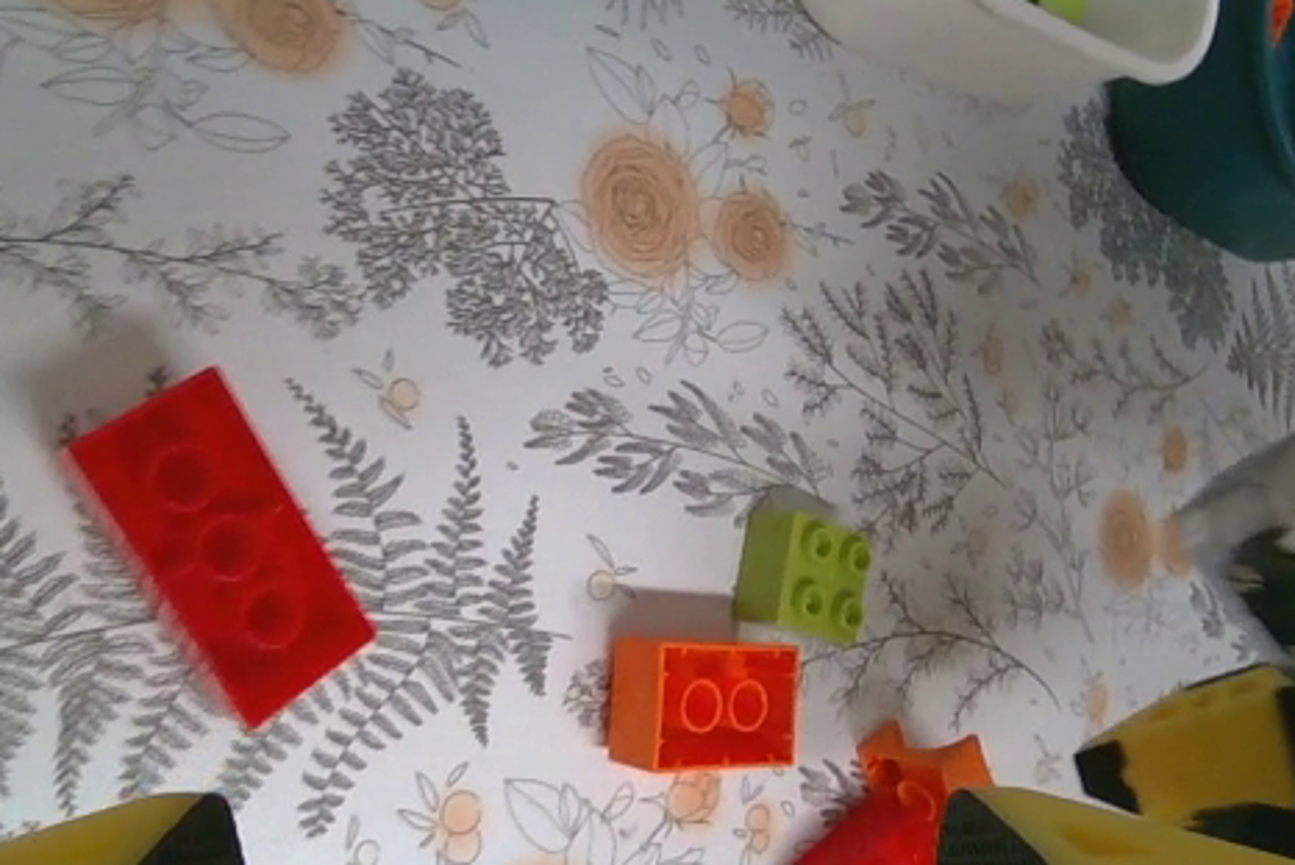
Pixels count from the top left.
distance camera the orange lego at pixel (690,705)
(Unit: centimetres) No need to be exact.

27 cm

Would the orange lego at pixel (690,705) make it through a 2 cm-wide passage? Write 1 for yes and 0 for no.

0

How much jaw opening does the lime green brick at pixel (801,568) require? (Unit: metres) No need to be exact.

0.04 m

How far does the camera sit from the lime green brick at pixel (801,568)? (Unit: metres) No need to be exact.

0.30 m

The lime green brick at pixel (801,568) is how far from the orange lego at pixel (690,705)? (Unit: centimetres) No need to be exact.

5 cm

